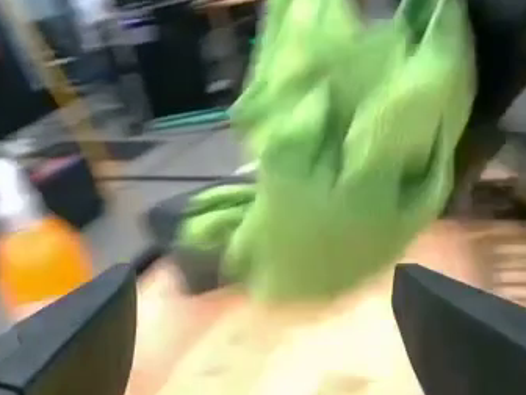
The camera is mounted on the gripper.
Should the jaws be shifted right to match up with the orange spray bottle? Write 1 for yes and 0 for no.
0

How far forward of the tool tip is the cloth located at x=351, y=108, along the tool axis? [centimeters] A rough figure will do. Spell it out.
six centimetres

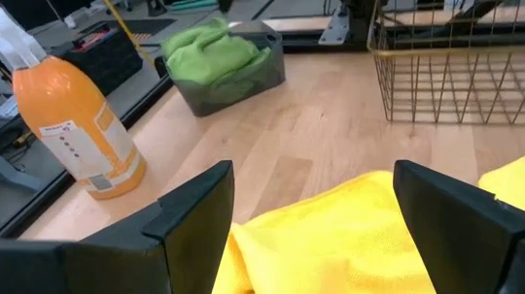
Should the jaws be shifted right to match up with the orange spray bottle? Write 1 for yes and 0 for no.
0

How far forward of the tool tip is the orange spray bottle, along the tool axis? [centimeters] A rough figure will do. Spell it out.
twenty-four centimetres

